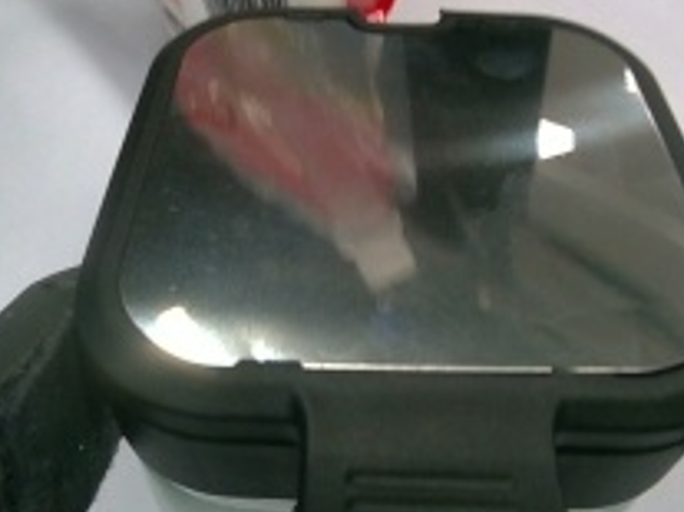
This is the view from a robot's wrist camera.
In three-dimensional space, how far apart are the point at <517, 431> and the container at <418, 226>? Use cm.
2.6
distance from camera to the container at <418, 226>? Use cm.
8.0
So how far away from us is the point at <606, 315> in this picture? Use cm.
7.3
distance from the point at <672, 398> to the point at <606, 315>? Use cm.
1.0
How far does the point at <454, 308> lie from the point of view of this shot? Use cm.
7.3
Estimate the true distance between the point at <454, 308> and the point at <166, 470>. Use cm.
3.4
